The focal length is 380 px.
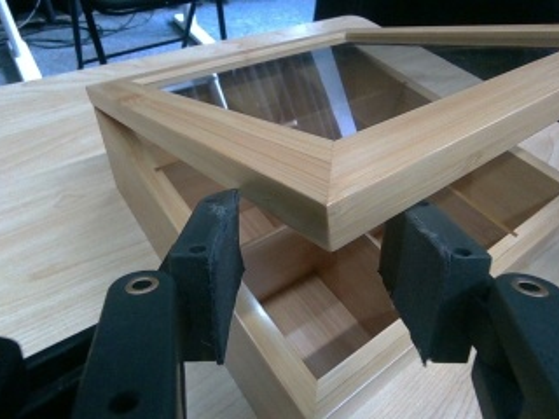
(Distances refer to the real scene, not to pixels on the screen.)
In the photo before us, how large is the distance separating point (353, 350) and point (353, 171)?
0.16m

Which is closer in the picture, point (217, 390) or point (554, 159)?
point (217, 390)

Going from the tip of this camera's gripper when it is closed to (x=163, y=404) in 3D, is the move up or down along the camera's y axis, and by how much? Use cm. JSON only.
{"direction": "down", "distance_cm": 1.7}

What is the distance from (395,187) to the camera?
9.3 cm

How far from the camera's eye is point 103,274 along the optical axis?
245mm

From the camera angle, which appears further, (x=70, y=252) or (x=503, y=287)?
(x=70, y=252)

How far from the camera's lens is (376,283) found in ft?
0.66

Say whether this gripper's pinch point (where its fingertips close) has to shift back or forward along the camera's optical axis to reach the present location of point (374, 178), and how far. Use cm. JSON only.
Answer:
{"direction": "back", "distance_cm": 2.4}

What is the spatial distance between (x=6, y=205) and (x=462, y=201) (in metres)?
0.31

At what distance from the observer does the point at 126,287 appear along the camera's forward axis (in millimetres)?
69

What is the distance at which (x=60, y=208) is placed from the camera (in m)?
0.28

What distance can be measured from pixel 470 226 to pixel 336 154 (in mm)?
157

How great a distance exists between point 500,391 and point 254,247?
0.13 metres

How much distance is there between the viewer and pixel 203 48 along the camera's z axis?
480mm

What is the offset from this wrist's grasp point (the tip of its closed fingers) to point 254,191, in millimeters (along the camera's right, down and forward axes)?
(-16, -13, -5)

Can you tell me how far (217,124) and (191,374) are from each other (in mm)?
139

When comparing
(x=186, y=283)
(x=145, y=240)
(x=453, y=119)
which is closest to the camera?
(x=186, y=283)

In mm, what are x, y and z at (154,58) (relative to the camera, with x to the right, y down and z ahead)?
(-148, -179, 447)

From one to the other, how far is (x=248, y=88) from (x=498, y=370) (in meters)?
0.25

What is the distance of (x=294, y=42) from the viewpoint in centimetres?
32.4

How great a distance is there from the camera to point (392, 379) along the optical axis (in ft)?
0.71

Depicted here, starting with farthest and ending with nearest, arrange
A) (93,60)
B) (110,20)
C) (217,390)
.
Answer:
(110,20) > (93,60) > (217,390)

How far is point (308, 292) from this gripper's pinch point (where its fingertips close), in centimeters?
13.9

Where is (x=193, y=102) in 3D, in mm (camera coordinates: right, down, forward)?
(-42, -52, 184)

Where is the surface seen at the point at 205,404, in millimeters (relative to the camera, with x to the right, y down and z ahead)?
(-39, 103, 199)

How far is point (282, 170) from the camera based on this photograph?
9.8 cm

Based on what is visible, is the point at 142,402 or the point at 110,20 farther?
the point at 110,20
